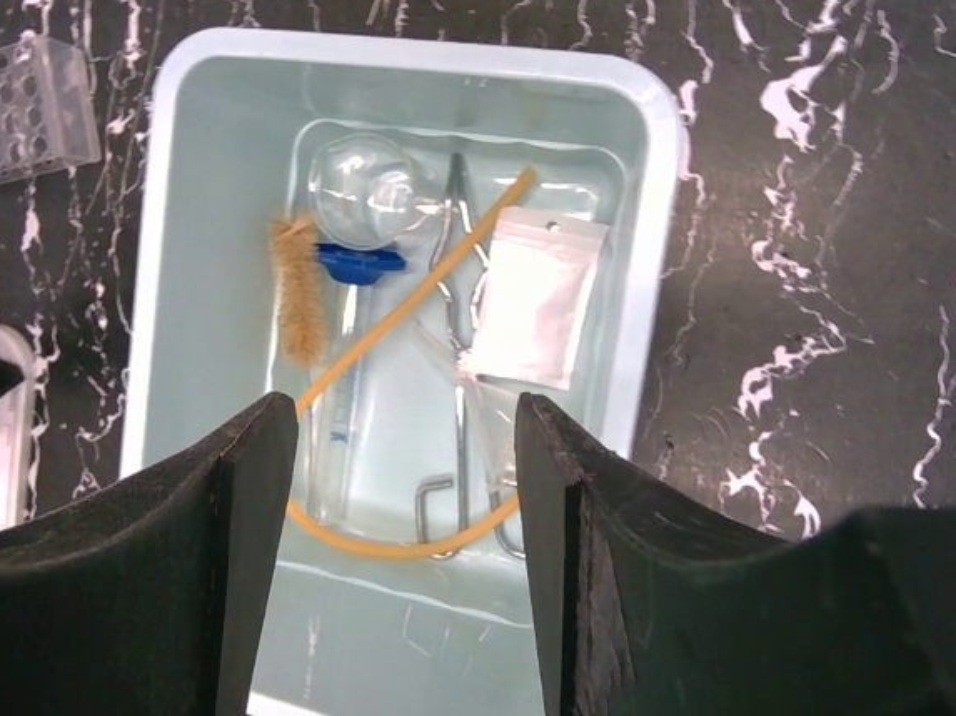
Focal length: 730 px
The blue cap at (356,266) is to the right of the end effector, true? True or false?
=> false
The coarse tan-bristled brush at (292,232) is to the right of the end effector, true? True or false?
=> false
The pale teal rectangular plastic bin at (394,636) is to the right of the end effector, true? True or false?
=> false
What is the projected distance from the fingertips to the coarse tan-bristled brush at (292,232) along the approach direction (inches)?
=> 8 in
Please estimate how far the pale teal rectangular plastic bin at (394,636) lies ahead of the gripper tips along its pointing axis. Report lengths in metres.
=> 0.06 m
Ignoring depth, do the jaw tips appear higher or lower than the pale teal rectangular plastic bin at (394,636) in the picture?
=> higher
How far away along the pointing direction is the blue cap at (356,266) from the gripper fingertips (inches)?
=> 8 in
